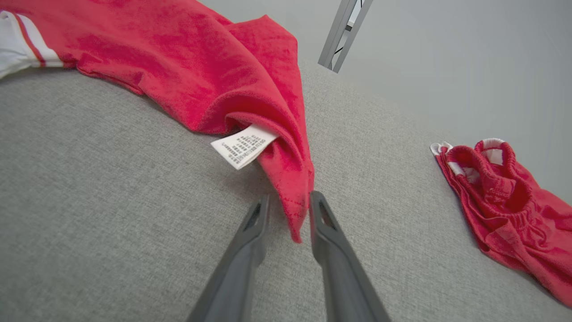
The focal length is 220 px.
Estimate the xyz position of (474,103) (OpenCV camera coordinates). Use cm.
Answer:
(50.3, -20.2, 57.2)

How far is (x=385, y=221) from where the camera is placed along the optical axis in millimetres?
164

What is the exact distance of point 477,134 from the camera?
61.6 cm

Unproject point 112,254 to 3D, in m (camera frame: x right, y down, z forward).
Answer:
(-0.086, 0.038, 0.108)

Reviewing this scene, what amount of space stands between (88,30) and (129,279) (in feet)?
0.647

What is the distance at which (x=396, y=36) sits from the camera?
54.4 cm

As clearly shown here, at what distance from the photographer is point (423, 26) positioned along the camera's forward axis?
1.679 ft

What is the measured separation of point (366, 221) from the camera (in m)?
0.159

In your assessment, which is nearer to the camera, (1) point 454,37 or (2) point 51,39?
(2) point 51,39

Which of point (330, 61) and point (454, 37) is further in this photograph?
point (330, 61)

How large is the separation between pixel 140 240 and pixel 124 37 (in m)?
0.173

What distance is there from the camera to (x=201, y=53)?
0.180 m

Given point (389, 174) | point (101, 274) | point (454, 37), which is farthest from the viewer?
point (454, 37)

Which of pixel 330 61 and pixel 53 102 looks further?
pixel 330 61

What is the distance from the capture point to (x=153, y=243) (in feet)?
0.378

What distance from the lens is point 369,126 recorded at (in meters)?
0.251

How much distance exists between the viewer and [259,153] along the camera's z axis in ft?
0.364

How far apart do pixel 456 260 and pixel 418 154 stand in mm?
124

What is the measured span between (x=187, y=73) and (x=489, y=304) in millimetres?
283

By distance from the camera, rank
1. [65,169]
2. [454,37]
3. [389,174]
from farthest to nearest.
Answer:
[454,37] → [389,174] → [65,169]

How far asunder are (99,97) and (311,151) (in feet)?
0.531

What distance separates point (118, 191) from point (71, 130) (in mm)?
56

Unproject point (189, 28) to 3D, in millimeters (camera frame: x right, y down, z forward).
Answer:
(-83, -130, 187)
